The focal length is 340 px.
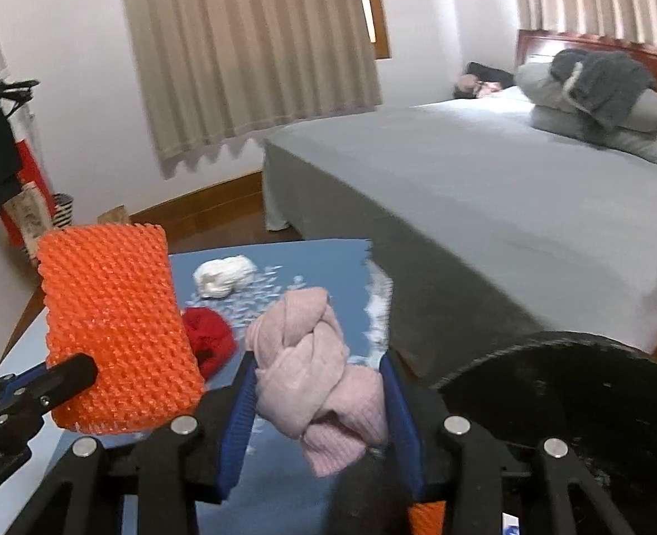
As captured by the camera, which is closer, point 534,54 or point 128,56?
point 128,56

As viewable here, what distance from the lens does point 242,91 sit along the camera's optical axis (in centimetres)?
186.9

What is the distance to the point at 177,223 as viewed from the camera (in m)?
2.093

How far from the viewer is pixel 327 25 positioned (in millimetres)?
1823

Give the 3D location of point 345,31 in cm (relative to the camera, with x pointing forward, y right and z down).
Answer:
(187.8, 12.2, -157.1)

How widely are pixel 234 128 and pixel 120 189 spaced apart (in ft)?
2.735

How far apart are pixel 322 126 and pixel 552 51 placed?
188.1 centimetres

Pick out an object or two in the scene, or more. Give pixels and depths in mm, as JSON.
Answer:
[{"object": "knotted pink cloth", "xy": [313, 380], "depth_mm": 101}, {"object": "grey bed", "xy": [514, 202], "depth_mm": 608}, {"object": "black trash bin", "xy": [599, 413], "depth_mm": 229}]

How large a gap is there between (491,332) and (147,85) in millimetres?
2113

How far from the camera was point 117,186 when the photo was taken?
1.856 meters

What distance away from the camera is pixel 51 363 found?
0.128 metres

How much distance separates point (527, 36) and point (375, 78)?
128.5 cm

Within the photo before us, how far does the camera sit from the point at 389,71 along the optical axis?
2227 mm

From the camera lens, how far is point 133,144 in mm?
1784

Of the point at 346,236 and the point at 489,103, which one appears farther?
the point at 489,103

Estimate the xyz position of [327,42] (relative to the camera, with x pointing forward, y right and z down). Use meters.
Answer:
(1.883, 0.003, -1.469)

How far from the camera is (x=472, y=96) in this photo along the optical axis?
2.295 metres

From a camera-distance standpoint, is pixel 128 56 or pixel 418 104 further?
pixel 418 104
